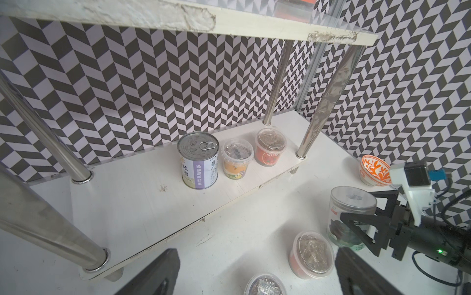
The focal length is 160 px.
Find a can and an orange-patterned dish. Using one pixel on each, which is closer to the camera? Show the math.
Can: pixel (198, 145), depth ≈ 30.7 cm
Orange-patterned dish: pixel (368, 176), depth ≈ 51.4 cm
Compare the depths: 30.7 < 51.4
Closer to the camera: can
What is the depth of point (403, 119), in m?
0.56
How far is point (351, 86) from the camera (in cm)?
64.8
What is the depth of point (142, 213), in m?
0.29
